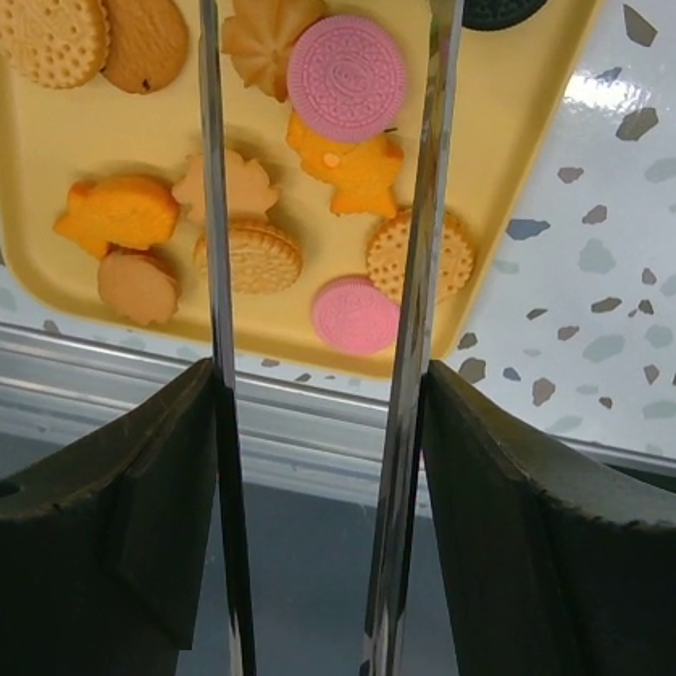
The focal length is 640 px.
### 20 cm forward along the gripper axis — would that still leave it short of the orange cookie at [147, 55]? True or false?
False.

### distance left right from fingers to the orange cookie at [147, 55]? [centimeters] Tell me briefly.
For the orange cookie at [147, 55]: 6.7 cm left.

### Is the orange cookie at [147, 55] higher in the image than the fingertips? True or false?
True.

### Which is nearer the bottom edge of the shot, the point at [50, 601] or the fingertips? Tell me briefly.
The point at [50, 601] is nearer the bottom of the shot than the fingertips.

